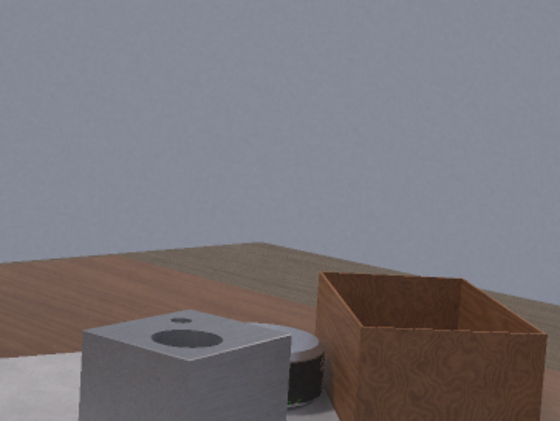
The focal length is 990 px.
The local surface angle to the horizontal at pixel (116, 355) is 90 degrees.
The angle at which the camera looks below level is 7 degrees.
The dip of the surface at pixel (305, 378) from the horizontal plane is 90 degrees.
